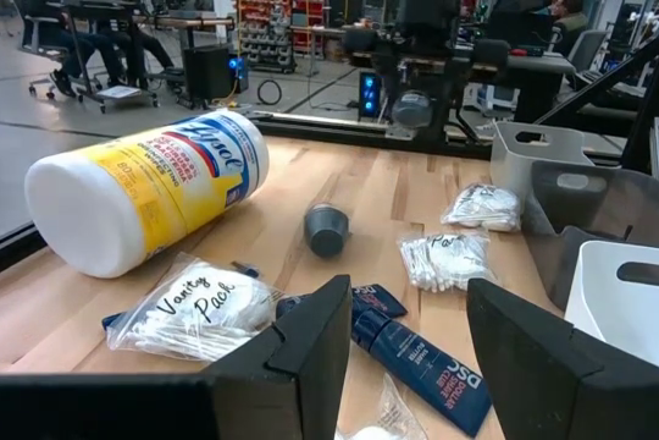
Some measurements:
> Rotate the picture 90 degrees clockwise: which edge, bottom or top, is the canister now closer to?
top
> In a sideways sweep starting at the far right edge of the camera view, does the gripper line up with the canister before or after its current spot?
after
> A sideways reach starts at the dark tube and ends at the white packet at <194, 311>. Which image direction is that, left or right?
left
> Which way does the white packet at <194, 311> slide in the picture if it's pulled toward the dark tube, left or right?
right
